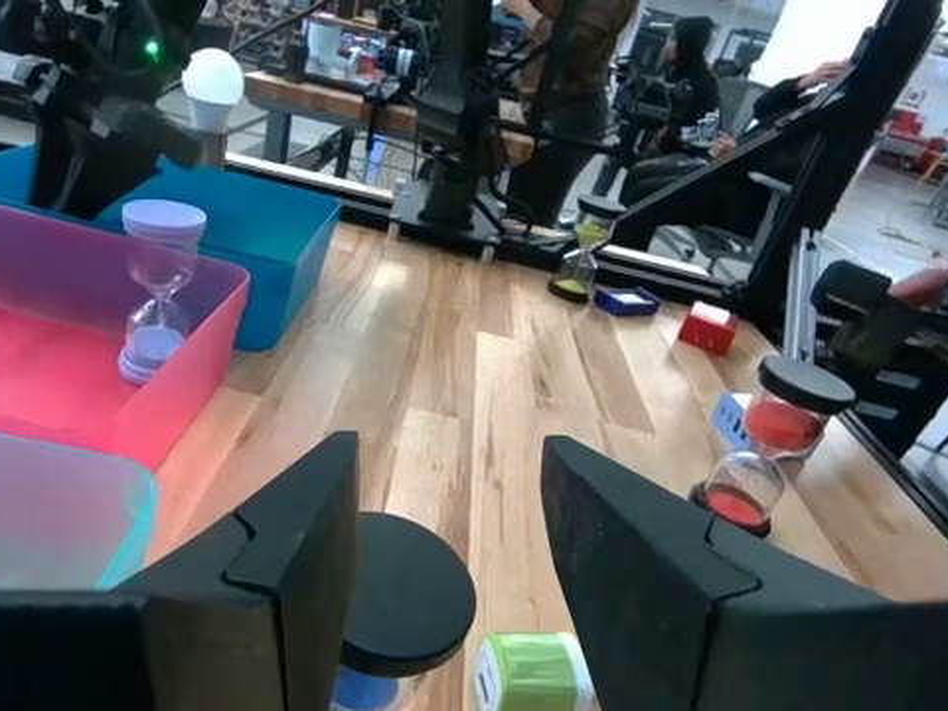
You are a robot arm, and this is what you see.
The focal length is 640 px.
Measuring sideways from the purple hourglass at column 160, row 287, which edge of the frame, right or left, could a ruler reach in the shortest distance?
left
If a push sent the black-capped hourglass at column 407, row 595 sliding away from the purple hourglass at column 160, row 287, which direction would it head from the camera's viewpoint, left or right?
right
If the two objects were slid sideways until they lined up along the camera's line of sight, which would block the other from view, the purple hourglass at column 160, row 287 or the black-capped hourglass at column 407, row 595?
the black-capped hourglass
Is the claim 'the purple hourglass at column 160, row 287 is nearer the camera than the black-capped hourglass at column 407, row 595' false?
yes
